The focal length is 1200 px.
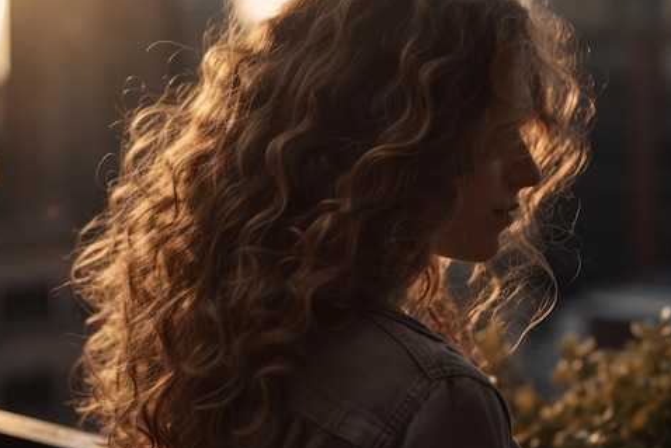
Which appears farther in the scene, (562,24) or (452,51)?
(562,24)

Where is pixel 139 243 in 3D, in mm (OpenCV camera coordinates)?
(-298, 30, 1826)

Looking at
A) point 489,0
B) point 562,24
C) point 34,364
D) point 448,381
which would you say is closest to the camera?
point 448,381

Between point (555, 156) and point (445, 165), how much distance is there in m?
0.47

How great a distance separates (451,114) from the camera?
1531 millimetres

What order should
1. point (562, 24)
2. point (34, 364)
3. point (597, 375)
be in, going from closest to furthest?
1. point (562, 24)
2. point (597, 375)
3. point (34, 364)

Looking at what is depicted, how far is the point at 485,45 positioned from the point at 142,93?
90 centimetres

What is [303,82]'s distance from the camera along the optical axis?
61.2 inches

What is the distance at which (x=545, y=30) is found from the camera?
1.74 metres

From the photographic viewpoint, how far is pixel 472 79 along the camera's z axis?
156 centimetres

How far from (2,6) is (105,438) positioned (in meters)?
76.1

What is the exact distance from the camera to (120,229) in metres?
2.01

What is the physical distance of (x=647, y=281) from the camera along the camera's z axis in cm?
5211

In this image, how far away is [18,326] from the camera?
201ft

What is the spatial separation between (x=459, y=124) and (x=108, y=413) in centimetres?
81

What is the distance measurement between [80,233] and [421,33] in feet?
3.50

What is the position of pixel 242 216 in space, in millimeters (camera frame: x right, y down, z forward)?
(-123, -9, 1582)

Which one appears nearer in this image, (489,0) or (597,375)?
(489,0)

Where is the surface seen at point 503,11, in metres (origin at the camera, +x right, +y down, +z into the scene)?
(0.23, -0.28, 1.62)

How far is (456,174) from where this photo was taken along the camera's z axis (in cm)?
154

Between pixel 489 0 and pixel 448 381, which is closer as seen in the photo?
pixel 448 381

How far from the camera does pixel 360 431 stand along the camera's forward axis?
137 centimetres

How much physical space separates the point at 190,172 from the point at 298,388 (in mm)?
431
